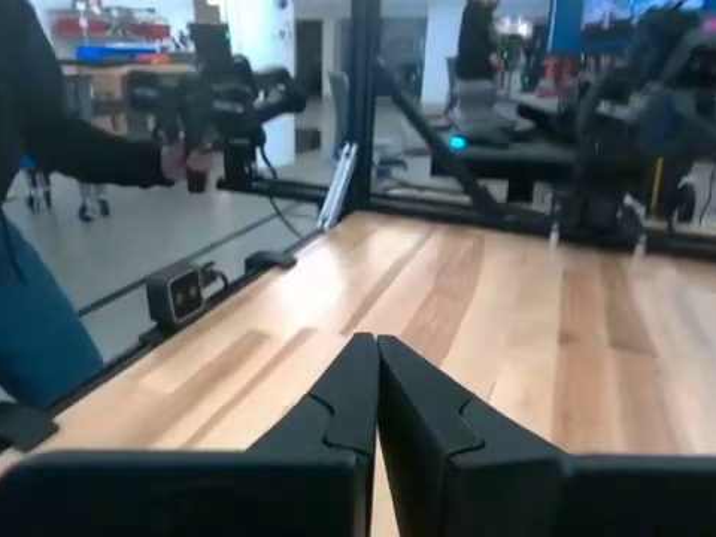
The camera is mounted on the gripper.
farther item, the surface at x=218, y=491 vs the surface at x=63, y=194:
the surface at x=63, y=194
farther item, the surface at x=583, y=376 vs the surface at x=404, y=390:
the surface at x=583, y=376
farther item, the surface at x=248, y=85 vs the surface at x=112, y=217:
the surface at x=112, y=217
camera depth of the surface at x=287, y=279:
22.0 inches
